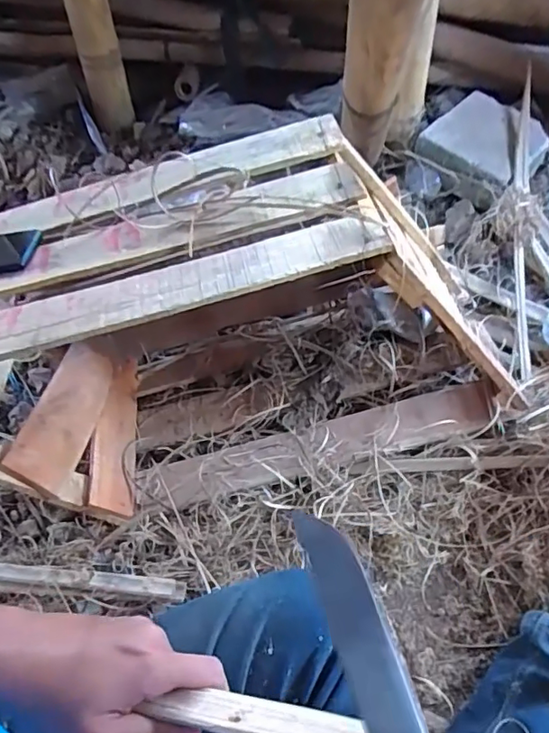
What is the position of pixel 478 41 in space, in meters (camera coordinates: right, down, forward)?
(0.426, -0.646, 1.276)

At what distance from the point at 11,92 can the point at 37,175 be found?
34.6cm

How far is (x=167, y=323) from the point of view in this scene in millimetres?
945

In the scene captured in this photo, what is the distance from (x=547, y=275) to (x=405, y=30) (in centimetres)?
48.6

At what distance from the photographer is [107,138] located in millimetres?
1410

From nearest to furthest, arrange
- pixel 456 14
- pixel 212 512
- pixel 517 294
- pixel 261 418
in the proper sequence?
pixel 212 512 → pixel 261 418 → pixel 517 294 → pixel 456 14

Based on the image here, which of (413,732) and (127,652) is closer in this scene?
(413,732)

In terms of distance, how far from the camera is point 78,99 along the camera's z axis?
1.408m

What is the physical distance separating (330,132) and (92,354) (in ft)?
1.485

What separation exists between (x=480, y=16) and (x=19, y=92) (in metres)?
1.075

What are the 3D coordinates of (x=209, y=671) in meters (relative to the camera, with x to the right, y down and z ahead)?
(-0.040, 0.185, 0.296)

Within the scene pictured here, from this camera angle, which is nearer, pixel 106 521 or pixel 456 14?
pixel 106 521

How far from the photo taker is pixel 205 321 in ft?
3.146

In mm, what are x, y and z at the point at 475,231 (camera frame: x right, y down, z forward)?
(366, -227, 1042)

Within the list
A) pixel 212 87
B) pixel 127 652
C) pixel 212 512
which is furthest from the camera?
pixel 212 87

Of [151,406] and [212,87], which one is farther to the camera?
[212,87]

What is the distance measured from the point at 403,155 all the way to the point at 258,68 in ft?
1.354

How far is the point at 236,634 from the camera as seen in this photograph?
388mm

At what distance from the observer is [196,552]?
732mm

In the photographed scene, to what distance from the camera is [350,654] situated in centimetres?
24.8

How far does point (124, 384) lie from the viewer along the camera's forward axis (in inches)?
35.74

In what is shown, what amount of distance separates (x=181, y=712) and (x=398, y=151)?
118.2 centimetres

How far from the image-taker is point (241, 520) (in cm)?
73.8
